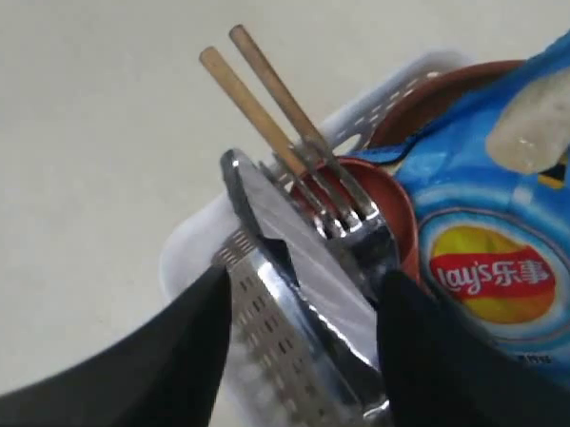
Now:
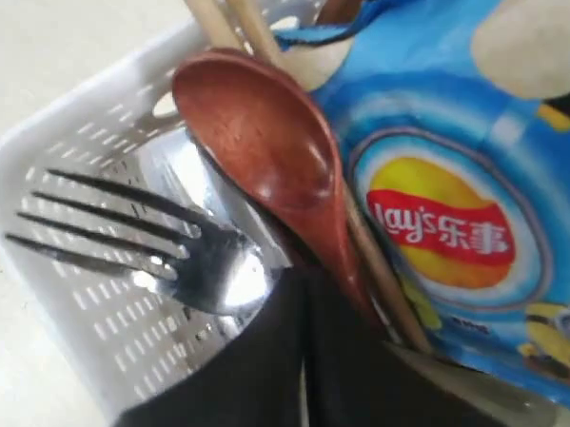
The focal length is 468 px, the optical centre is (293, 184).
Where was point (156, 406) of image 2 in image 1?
on the gripper
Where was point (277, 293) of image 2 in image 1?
on the gripper
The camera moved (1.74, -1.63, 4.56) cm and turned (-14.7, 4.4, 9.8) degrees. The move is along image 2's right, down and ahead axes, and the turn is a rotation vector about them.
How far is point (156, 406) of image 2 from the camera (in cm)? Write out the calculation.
Same point in image 1: it moves with the camera, so can't triangulate
Depth by eye ≈ 5.8 cm
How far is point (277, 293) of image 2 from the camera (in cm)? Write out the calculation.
Same point in image 1: it moves with the camera, so can't triangulate
Depth by eye ≈ 10.0 cm
